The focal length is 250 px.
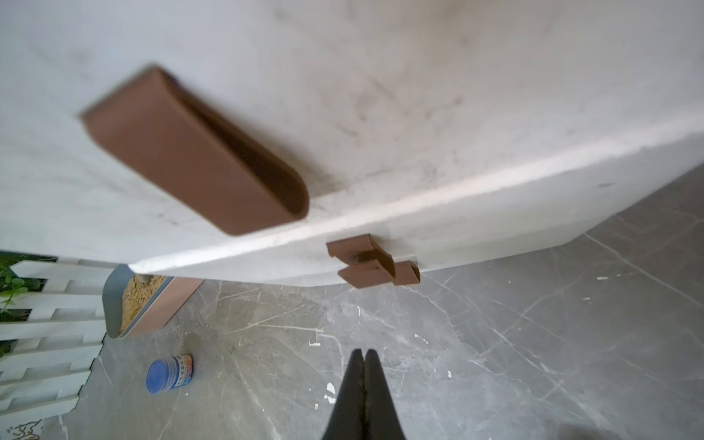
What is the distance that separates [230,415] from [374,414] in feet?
0.88

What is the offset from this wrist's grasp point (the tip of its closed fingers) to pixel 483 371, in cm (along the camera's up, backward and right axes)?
(-5.6, -9.3, 9.5)

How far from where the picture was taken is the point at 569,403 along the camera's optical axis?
16.7cm

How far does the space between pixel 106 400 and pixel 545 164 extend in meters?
0.51

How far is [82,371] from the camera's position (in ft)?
1.15

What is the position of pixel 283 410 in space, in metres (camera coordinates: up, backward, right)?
(-0.168, -0.233, -0.070)

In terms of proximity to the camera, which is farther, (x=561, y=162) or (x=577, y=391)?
(x=577, y=391)

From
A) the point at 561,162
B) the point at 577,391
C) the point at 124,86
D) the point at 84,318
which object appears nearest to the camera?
the point at 124,86

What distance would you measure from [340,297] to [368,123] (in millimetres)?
215

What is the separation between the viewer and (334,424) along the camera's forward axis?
2.42 inches

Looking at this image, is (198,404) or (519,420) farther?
(198,404)

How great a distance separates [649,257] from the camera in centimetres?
17.3

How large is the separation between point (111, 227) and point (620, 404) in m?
0.28

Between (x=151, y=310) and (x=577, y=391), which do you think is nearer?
(x=577, y=391)

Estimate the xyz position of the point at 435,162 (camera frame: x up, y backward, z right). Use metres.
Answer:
(0.013, -0.061, 0.019)

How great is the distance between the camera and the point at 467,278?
0.21 meters

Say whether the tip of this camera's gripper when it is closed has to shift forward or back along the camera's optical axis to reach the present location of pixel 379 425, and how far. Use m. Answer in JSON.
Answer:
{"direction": "back", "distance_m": 0.034}

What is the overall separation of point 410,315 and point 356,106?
202 mm

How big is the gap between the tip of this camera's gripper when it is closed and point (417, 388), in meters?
0.14

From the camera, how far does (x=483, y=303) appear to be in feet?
0.66

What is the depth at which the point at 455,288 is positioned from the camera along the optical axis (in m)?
0.21

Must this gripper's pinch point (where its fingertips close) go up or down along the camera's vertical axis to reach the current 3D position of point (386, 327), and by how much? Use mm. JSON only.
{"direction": "down", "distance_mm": 39}

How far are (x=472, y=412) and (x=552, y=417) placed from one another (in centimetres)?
5.0

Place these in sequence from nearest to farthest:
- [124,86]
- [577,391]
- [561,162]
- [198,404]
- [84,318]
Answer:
[124,86], [561,162], [577,391], [198,404], [84,318]

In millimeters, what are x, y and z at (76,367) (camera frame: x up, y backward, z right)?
(-194, -350, -399)

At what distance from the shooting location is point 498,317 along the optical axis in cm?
19.5

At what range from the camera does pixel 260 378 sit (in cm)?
25.1
